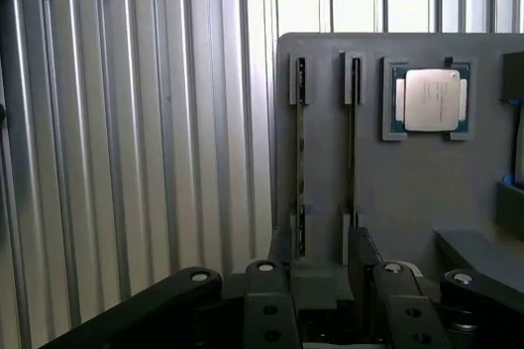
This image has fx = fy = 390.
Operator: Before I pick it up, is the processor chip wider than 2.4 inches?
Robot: Nope.
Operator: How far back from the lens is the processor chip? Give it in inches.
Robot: Approx. 10.4 inches.
